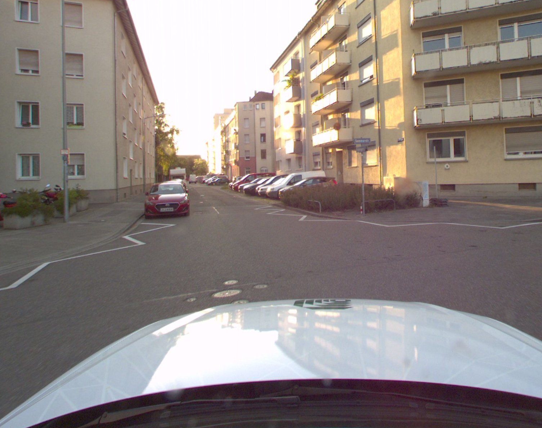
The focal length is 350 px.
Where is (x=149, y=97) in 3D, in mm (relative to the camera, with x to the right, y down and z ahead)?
(-16896, -16417, 50542)

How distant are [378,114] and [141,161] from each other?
90.8 feet

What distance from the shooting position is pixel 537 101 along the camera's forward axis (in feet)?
47.1

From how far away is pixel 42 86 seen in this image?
73.4 ft

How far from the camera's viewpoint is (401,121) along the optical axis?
1874 cm

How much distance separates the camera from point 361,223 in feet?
35.2

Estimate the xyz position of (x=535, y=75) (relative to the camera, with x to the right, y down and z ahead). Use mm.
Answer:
(13260, -6723, 15187)

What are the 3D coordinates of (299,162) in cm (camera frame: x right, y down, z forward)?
(330, -551, 3760)

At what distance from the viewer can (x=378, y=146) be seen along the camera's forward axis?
21375mm

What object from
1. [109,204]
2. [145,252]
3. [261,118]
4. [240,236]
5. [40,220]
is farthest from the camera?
[261,118]

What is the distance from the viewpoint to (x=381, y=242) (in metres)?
7.48

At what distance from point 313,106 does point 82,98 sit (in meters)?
16.6

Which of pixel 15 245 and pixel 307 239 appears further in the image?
pixel 15 245

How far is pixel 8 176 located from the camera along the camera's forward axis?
2256cm

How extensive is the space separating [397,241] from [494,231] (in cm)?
296

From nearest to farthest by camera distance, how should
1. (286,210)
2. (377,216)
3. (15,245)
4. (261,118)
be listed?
(15,245), (377,216), (286,210), (261,118)

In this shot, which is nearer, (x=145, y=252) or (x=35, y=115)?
(x=145, y=252)

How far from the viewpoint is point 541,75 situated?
15.1 m

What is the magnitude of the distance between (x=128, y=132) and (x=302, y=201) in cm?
1936

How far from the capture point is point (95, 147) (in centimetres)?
2337

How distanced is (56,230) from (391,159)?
16463mm

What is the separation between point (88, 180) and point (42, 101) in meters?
5.30

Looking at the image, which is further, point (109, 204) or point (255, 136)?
point (255, 136)
